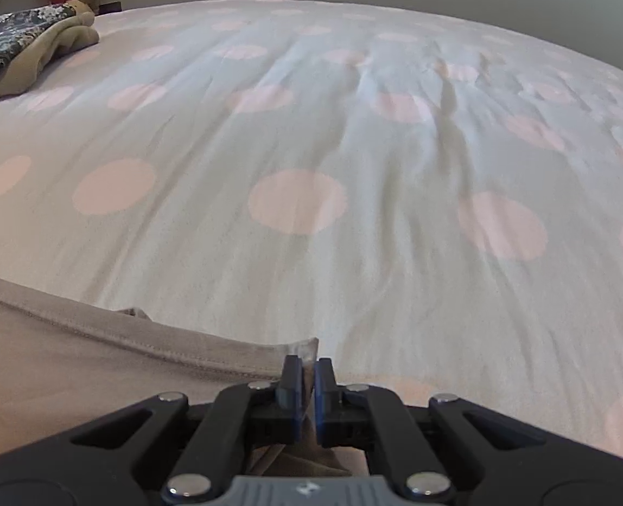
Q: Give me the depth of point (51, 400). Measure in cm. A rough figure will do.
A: Close to 16cm.
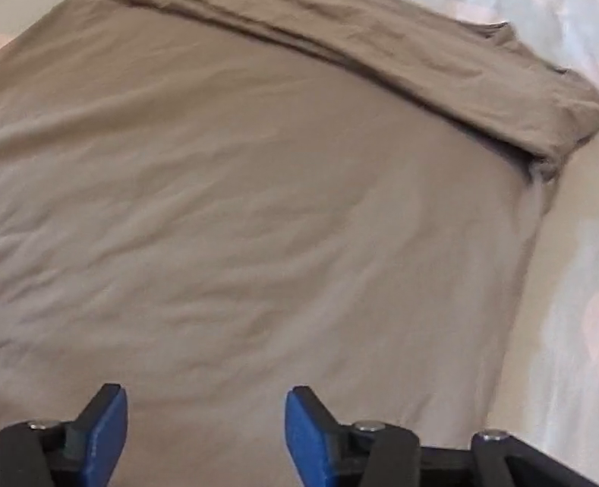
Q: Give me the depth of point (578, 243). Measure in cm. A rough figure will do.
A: Close to 34cm.
